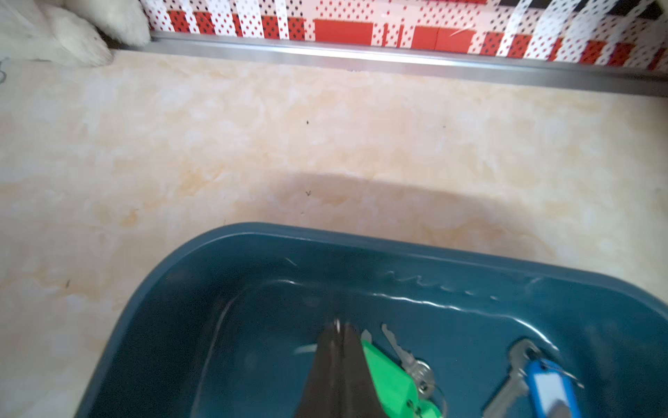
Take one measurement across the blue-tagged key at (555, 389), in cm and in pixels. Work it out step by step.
Actual size ≈ 2.5 cm
Edge pixels: (530, 396), (572, 385)
Size in pixels = √((572 - 530)² + (396 - 385)²) = 43 px
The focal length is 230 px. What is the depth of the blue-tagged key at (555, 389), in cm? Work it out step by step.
Distance = focal length · actual size / size in pixels = 230 · 2.5 / 43 = 13.4 cm
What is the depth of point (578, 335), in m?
0.132
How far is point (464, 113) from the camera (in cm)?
22.2
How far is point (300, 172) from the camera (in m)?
0.196
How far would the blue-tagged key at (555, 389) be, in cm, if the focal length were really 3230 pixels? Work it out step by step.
Distance = focal length · actual size / size in pixels = 3230 · 2.5 / 43 = 187.8 cm
